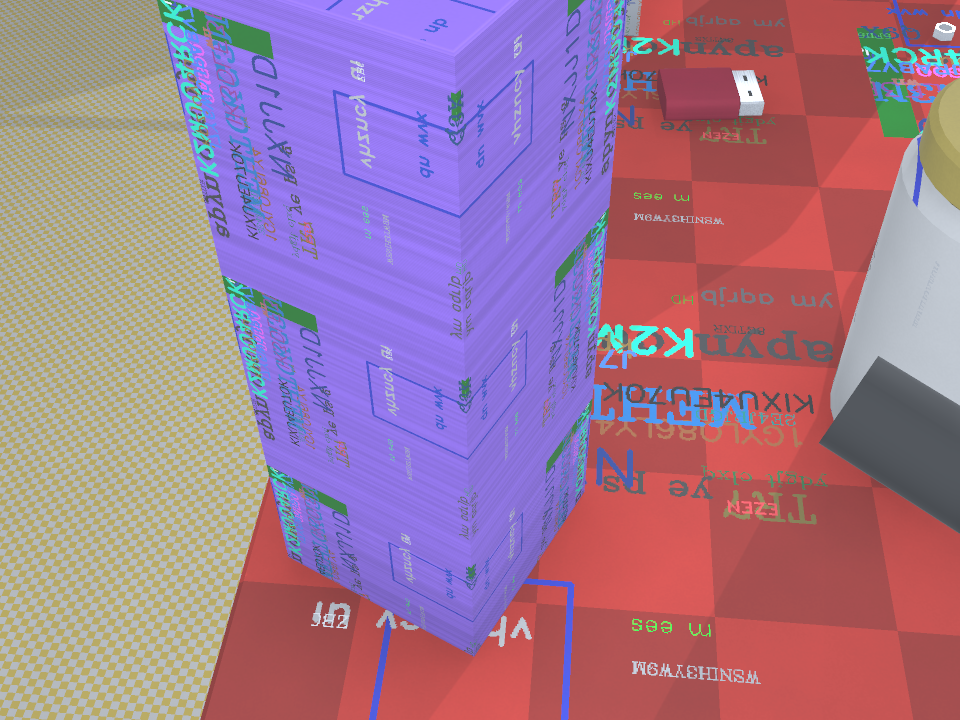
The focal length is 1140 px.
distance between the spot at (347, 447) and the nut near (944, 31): 43.5 centimetres
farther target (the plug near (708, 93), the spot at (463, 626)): the plug near (708, 93)
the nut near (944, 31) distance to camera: 58.3 centimetres
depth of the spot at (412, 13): 20.6 centimetres
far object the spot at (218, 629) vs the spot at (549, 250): the spot at (218, 629)
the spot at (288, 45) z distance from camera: 21.7 centimetres
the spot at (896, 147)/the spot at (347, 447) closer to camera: the spot at (347, 447)
